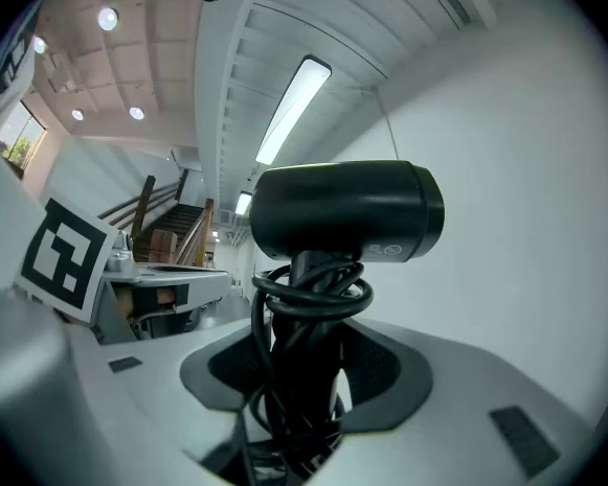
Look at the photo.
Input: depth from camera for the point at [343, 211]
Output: That's 9.1cm.
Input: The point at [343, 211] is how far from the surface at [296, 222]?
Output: Approximately 2.9cm.
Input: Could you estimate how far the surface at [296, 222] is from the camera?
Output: The surface at [296, 222] sits about 9.7cm away.
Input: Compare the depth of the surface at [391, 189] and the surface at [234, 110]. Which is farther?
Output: The surface at [234, 110], it's more distant.
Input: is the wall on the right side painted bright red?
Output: No, it's white.
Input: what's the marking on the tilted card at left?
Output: It has a blocky black and white square pattern, like a fiducial tag.
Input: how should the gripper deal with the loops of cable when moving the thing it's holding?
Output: Move slowly and avoid snagging them.
